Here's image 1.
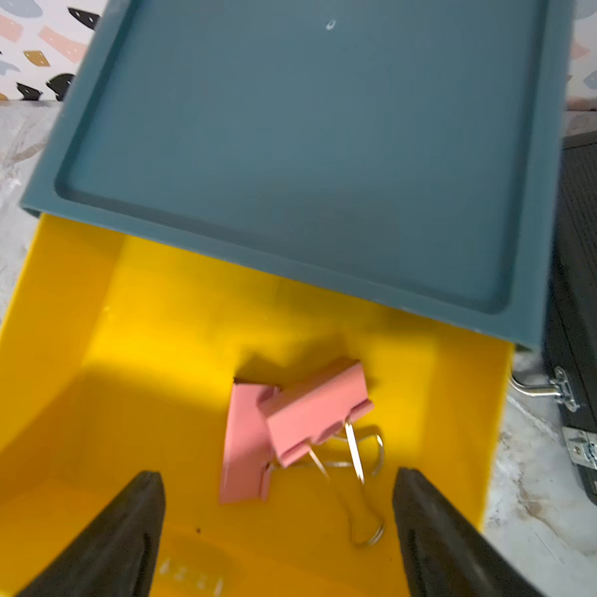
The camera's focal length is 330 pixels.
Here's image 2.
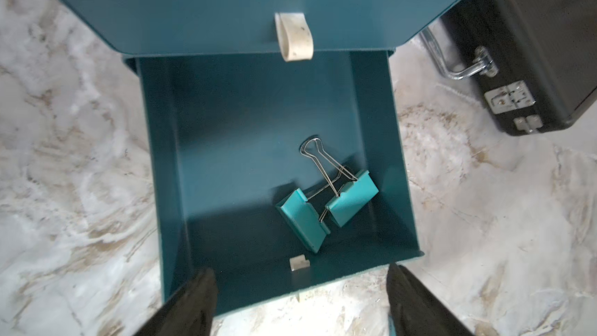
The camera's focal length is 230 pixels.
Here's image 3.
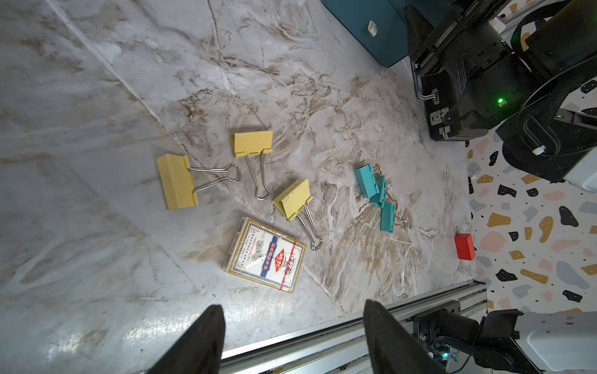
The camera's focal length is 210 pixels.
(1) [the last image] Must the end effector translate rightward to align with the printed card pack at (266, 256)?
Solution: No.
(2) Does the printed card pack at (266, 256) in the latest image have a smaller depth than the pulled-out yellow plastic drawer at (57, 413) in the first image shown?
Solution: No.
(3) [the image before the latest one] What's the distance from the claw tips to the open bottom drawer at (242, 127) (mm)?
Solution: 149 mm.
